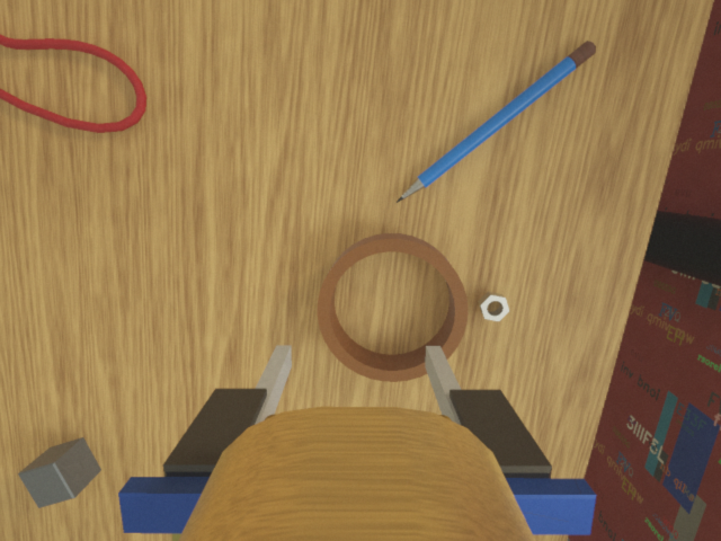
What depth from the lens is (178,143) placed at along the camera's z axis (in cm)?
25.8

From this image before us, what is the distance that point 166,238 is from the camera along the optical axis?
273 millimetres

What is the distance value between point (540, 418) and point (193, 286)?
10.05 inches

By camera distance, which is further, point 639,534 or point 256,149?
point 639,534

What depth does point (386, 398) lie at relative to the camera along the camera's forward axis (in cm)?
29.1

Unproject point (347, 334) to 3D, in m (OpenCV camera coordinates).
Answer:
(-0.009, 0.043, 0.281)

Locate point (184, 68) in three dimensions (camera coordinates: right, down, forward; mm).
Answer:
(-106, -121, 248)

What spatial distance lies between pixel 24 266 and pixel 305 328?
0.649 feet

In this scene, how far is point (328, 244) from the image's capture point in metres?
0.268

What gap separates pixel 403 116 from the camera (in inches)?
9.73

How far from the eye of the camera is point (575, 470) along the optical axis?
295mm

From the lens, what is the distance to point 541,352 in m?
0.276

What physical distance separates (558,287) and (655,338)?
64.7 centimetres

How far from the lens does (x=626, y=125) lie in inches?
9.50

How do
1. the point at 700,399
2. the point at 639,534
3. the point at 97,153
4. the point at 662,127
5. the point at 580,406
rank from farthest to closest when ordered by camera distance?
the point at 639,534
the point at 700,399
the point at 580,406
the point at 97,153
the point at 662,127

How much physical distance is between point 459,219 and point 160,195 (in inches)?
7.54

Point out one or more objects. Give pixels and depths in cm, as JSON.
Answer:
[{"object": "pen", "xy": [503, 117], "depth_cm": 23.6}, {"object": "nut", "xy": [496, 313], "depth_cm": 26.6}, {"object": "block", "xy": [60, 472], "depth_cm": 28.5}]

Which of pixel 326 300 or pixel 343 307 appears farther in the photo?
pixel 343 307
